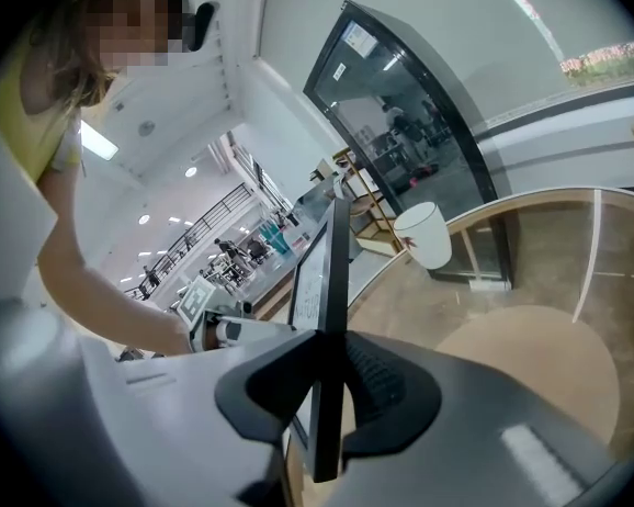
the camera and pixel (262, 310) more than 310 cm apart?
nope
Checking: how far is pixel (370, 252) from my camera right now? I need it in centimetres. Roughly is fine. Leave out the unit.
149
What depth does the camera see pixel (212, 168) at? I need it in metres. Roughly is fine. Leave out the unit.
6.48
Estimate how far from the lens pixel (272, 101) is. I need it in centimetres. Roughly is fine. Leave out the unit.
143
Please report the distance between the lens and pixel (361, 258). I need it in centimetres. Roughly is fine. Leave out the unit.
154
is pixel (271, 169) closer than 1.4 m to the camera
nope
